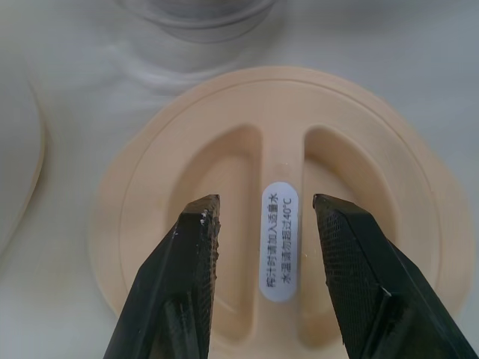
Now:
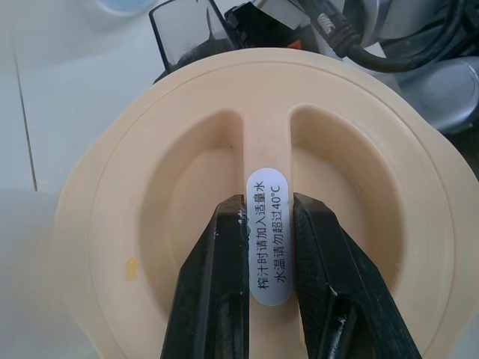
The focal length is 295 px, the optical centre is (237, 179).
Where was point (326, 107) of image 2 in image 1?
moved
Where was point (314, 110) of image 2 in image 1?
moved
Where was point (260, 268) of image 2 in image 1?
moved
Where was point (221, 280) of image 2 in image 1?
on the gripper
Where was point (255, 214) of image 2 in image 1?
moved
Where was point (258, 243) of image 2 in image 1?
moved
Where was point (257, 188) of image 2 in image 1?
moved
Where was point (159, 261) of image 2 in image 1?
out of view
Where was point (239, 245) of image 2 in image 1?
on the gripper
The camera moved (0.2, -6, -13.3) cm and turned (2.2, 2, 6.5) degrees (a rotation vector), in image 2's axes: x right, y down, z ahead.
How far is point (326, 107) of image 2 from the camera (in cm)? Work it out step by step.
Match in image 1: it moved, so can't triangulate
Estimated depth ≈ 10.6 cm
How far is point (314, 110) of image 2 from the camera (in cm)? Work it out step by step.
Match in image 1: it moved, so can't triangulate
Estimated depth ≈ 10.7 cm
